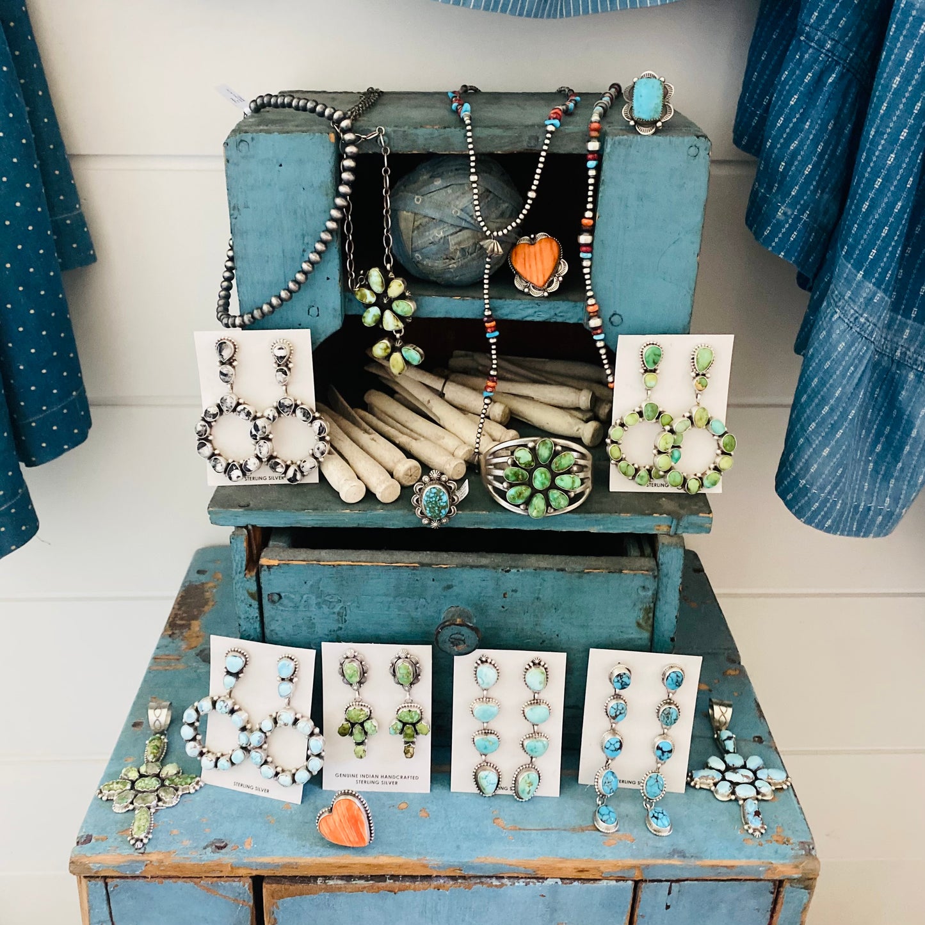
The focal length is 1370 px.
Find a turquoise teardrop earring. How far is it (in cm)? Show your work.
Pixel: (611, 751)
Opposite edges: (601, 831), (619, 664)
Size in pixels = sqrt((619 - 601)^2 + (831 - 664)^2) = 168 px
Real size: about 9.1 cm
Distance from the camera = focal length * real size / size in pixels = 1370 * 9.1 / 168 = 74.2 cm
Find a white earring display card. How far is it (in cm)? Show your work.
Pixel: (255, 715)
Opposite edges: (256, 643), (271, 798)
Size in pixels = sqrt((271 - 256)^2 + (798 - 643)^2) = 156 px
Real size: about 8.6 cm
Distance from the camera = focal length * real size / size in pixels = 1370 * 8.6 / 156 = 75.5 cm
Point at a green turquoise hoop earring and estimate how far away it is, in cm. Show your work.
Pixel: (703, 424)
Opposite edges: (694, 494), (703, 344)
Size in pixels = sqrt((703 - 694)^2 + (494 - 344)^2) = 150 px
Real size: about 8.0 cm
Distance from the camera = focal length * real size / size in pixels = 1370 * 8.0 / 150 = 73.1 cm
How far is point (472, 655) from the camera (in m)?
0.75
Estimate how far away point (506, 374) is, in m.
0.84
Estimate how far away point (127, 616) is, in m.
0.98
